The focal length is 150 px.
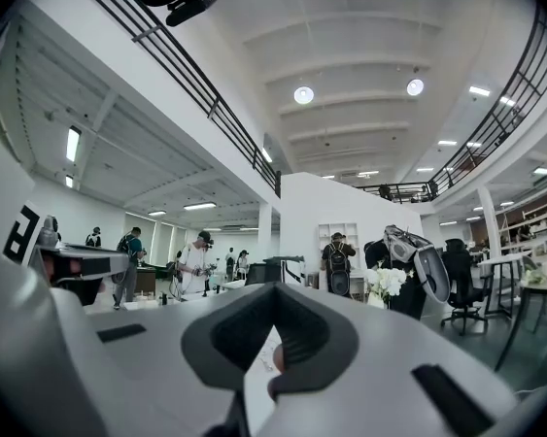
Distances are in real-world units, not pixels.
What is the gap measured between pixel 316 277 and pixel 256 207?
261.3 cm

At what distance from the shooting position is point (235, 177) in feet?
8.297

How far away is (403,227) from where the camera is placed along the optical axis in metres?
3.281

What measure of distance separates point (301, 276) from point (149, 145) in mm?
3901

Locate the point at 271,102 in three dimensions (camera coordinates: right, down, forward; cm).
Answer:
(-7.6, -446.0, 470.2)

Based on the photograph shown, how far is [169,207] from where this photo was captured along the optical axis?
4954 mm

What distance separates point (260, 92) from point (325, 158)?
5.024 m

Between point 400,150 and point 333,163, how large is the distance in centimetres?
391.5

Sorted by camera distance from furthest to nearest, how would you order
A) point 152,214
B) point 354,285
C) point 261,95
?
1. point 152,214
2. point 261,95
3. point 354,285

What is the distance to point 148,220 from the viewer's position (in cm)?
579.8

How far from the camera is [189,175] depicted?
2873 millimetres

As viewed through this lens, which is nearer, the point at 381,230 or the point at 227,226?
the point at 381,230

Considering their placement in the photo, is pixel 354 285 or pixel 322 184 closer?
pixel 354 285

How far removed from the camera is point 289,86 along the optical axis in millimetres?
4069

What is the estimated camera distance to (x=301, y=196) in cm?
448.6

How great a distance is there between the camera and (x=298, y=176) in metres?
4.714

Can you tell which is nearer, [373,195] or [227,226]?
[373,195]

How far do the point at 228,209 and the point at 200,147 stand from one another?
329.7 cm

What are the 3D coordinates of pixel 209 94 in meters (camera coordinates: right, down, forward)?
(-1.121, -2.136, 1.937)

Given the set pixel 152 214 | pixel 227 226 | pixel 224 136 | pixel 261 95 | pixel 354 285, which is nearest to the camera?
pixel 224 136

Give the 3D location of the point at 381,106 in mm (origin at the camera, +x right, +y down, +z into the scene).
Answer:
(4382, -4472, 4165)

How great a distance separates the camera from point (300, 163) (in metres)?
8.114

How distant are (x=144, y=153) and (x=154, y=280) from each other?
362.7 centimetres
